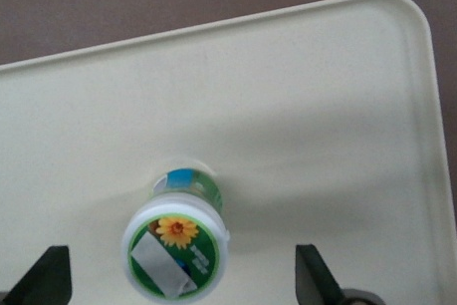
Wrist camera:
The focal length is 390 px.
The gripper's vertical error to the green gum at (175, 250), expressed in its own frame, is 19 mm down.
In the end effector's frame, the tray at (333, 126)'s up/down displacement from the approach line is 32 mm up.
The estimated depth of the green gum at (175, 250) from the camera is 193 mm.
